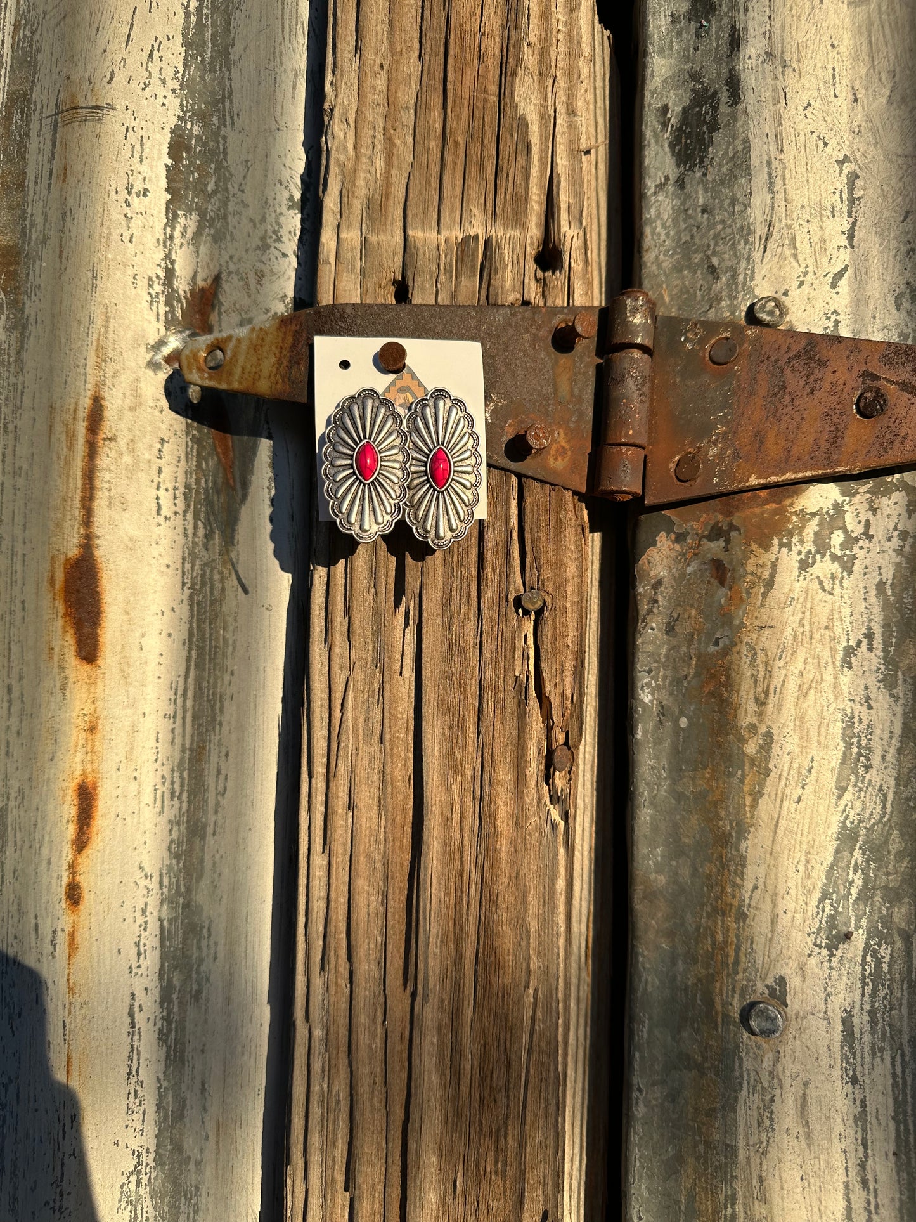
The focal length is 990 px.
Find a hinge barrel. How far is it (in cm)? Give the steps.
Pixel: (625, 396)
Edge pixels: (618, 499), (635, 288)
Size in pixels = sqrt((635 - 618)**2 + (499 - 288)**2) = 212 px
Actual size ~ 6.6 cm
Distance = focal length * actual size / size in pixels = 990 * 6.6 / 212 = 30.8 cm
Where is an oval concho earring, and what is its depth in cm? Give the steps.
Pixel: (441, 468)
Edge pixels: (441, 387), (442, 546)
Size in pixels = sqrt((442 - 441)**2 + (546 - 387)**2) = 159 px
Actual size ~ 4.9 cm
Distance = focal length * actual size / size in pixels = 990 * 4.9 / 159 = 30.5 cm
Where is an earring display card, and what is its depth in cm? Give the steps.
Pixel: (400, 389)
Edge pixels: (316, 384), (482, 384)
Size in pixels = 482 - 316 = 166 px
Actual size ~ 5.3 cm
Distance = focal length * actual size / size in pixels = 990 * 5.3 / 166 = 31.6 cm
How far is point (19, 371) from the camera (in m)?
0.326
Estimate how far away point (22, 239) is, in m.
0.329
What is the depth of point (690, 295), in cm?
32.3
